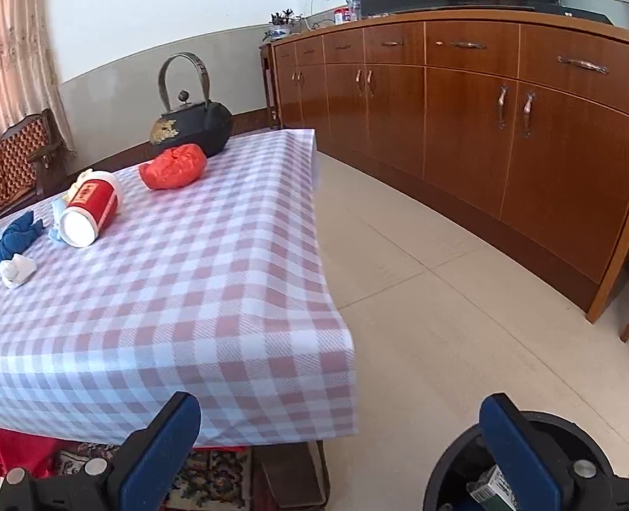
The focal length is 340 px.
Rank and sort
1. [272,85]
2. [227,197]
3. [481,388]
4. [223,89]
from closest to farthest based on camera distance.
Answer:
1. [227,197]
2. [481,388]
3. [272,85]
4. [223,89]

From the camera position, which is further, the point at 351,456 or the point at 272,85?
the point at 272,85

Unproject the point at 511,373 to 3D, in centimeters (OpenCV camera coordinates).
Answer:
(42.8, 24.7, 60.5)

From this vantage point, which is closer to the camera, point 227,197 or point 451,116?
point 227,197

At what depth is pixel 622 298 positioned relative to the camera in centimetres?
71.6

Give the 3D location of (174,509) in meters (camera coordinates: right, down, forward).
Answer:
(-0.226, 0.374, 0.369)

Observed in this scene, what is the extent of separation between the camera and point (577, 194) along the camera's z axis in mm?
645

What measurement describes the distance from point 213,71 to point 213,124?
2.463 meters

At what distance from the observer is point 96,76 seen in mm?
1999

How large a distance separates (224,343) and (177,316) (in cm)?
4.2

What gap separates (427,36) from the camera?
0.909 m

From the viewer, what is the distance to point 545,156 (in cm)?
70.4

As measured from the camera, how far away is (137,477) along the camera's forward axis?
60 millimetres

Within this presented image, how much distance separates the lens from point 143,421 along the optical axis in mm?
208

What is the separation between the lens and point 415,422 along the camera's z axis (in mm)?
552

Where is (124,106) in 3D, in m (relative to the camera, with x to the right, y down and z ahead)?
(-1.561, -1.260, 2.236)

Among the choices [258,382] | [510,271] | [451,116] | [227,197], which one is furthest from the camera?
[451,116]

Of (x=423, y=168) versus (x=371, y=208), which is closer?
(x=423, y=168)

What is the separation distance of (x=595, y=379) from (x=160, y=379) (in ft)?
2.787

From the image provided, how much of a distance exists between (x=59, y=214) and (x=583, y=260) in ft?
3.605

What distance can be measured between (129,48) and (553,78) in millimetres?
2805

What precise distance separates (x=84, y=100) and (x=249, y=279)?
2.910 m

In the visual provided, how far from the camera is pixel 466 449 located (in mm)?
300
